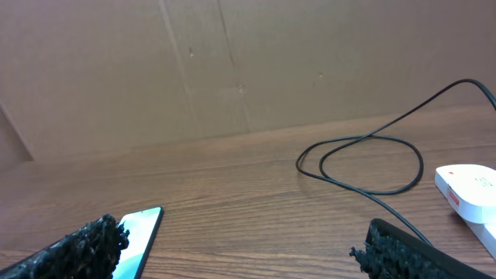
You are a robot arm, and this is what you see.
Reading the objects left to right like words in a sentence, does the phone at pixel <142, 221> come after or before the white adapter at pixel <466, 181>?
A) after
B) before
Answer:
B
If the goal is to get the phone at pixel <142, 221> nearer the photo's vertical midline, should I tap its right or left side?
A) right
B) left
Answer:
B
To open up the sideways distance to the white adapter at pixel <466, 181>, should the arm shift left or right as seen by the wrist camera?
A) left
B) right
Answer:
A
